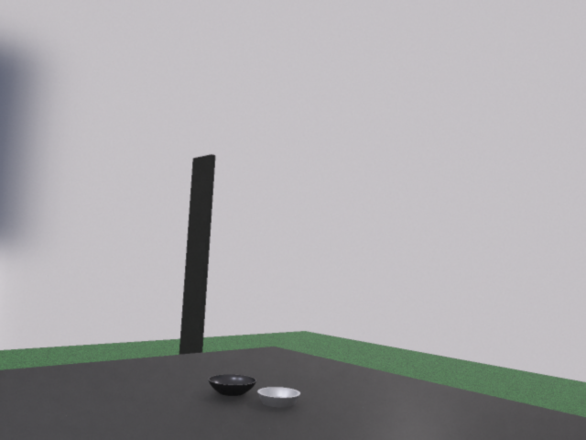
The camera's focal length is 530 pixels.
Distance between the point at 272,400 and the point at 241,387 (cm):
7.0
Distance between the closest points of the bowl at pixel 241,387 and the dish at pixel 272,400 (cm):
2.0
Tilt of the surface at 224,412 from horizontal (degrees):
0
